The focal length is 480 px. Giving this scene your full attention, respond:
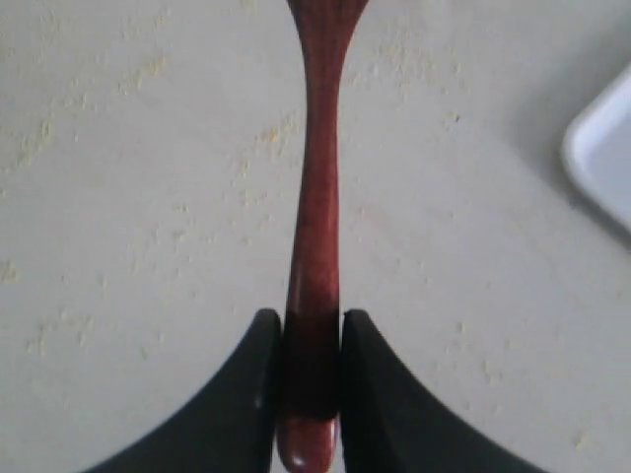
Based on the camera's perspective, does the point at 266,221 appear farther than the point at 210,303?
Yes

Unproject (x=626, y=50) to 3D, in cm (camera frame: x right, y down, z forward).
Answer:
(20.9, -11.0, 32.7)

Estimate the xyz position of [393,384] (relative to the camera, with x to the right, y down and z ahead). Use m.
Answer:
(0.014, 0.029, 0.083)

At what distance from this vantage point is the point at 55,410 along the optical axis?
0.21 meters

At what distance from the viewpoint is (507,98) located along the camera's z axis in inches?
11.93

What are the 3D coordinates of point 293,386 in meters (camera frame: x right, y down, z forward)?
(-0.004, 0.036, 0.102)

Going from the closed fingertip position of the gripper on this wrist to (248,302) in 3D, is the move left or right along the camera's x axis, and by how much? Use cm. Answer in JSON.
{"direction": "left", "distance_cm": 3.1}

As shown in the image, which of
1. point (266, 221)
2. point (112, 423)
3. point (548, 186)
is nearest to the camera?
point (112, 423)

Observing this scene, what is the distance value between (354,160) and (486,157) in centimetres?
7.7

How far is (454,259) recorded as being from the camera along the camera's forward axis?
0.25 metres

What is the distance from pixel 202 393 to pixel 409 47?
0.28 m

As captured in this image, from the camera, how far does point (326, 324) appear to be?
10.6cm

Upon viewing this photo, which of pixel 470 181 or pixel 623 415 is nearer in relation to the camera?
pixel 623 415

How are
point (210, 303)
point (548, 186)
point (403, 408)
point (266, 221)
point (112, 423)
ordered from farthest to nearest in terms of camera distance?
point (548, 186) > point (266, 221) > point (210, 303) > point (112, 423) > point (403, 408)

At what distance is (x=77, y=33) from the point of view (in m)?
0.30

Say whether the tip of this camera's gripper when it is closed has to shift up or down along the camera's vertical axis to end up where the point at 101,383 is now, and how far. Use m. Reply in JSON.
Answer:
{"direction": "down", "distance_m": 0.042}

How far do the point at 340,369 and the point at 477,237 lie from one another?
0.17 metres

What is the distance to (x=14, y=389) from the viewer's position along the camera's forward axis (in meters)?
0.21

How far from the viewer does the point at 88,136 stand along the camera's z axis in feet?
0.89

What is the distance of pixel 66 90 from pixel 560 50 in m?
0.31

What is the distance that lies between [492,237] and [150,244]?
0.18 m

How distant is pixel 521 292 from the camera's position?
24.7cm

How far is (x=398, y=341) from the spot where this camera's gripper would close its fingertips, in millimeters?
122

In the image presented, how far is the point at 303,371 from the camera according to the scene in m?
0.10

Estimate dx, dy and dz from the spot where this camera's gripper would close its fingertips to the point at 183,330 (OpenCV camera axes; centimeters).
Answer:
(-6.0, 2.2, 10.7)

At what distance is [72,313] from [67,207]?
0.06 m

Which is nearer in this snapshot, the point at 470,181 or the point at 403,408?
the point at 403,408
